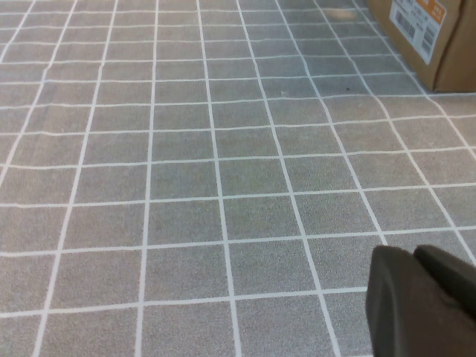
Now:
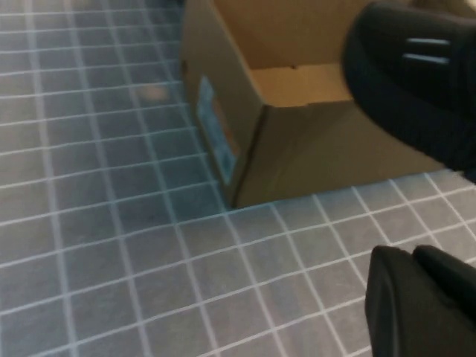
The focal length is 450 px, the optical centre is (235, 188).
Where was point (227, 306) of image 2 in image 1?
[438, 156]
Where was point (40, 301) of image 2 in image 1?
[248, 129]
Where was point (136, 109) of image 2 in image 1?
[327, 23]
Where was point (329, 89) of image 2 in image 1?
out of view
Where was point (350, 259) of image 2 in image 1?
out of view
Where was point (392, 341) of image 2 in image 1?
on the gripper
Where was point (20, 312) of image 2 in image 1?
[231, 133]
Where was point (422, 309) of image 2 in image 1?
on the gripper
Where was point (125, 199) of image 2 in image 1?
[321, 75]
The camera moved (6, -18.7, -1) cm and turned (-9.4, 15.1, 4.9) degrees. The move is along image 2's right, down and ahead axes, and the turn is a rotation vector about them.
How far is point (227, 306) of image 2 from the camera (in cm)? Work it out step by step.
Match in image 1: (438, 156)
Lens distortion: small
Without the rotation = (438, 156) rotated by (9.4, -15.1, -4.9) degrees = (305, 74)
Disparity in y = 74 - 306 = -232 px
Pixels from centre = 74 - 188 = -114 px
Depth = (focal length * move down - pixels from centre * move ahead) / disparity = (450 * (-18.7) - (-114) * (-1)) / (-232) = (-8415 - 114) / (-232) = -8529 / (-232) = 36.8 cm
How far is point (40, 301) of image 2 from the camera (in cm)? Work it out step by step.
Match in image 1: (248, 129)
Lens distortion: small
Without the rotation = (248, 129) rotated by (9.4, -15.1, -4.9) degrees = (117, 53)
Disparity in y = 53 - 301 = -248 px
Pixels from centre = 53 - 188 = -135 px
Depth = (focal length * move down - pixels from centre * move ahead) / disparity = (450 * (-18.7) - (-135) * (-1)) / (-248) = (-8415 - 135) / (-248) = -8550 / (-248) = 34.5 cm
